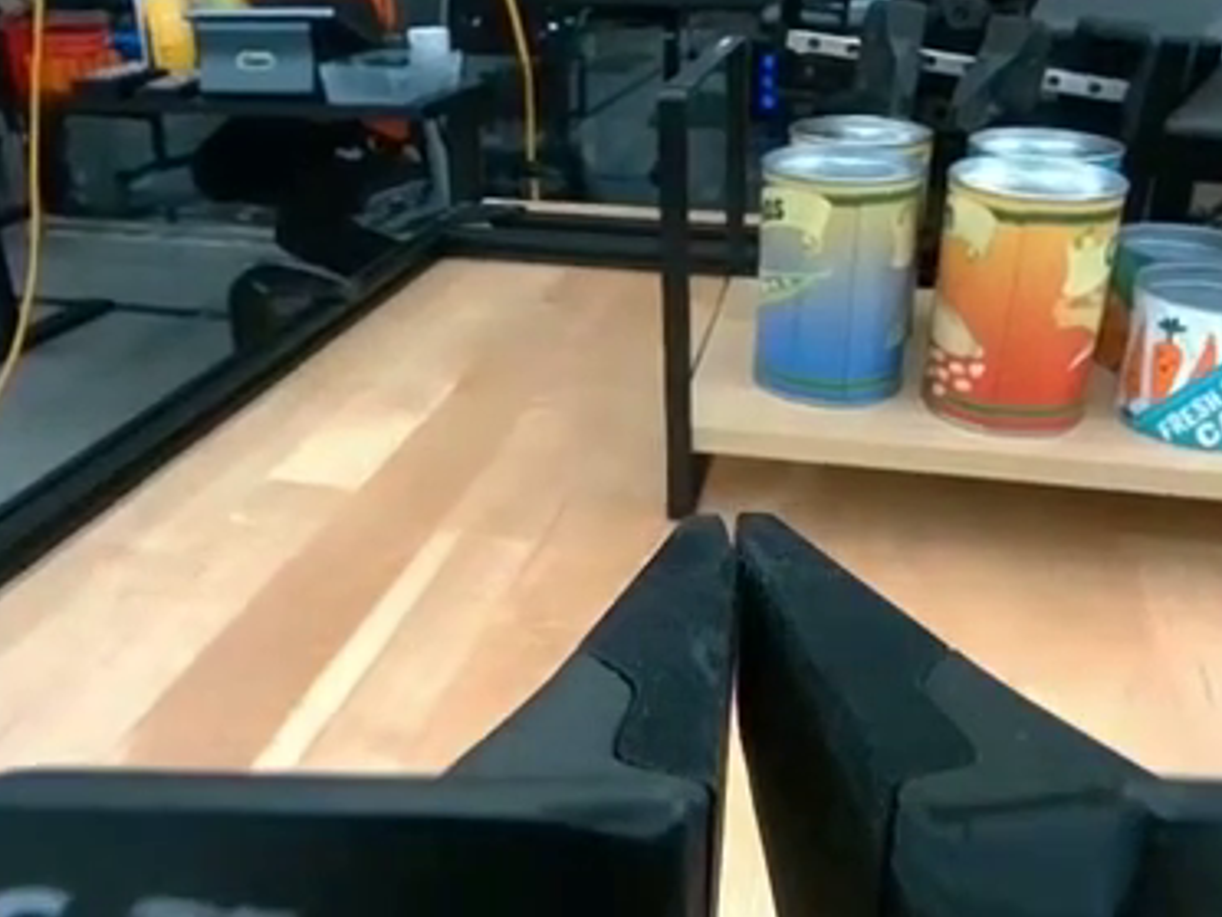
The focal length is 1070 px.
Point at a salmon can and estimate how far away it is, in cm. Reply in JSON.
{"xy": [1033, 211], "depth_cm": 40.4}
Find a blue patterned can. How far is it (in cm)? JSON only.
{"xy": [836, 195], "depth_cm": 42.2}
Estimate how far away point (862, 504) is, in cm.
47.1
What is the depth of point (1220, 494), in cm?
40.6
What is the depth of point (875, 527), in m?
0.454
